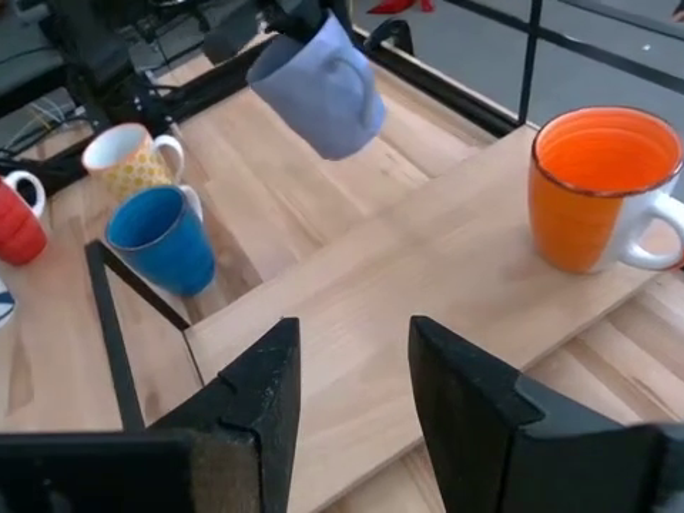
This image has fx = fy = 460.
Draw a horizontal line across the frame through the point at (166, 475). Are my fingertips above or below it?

Above.

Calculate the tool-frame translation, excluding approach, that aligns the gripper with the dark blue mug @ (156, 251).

Left: 16.2 cm, down: 9.1 cm.

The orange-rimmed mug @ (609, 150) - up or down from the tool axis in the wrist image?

Up.

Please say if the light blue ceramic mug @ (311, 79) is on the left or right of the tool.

Left.

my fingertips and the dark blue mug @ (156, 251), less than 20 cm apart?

No.

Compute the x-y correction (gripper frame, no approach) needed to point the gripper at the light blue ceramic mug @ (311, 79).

Left: 1.4 cm, up: 6.1 cm.

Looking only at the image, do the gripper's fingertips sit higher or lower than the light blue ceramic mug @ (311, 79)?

Lower.

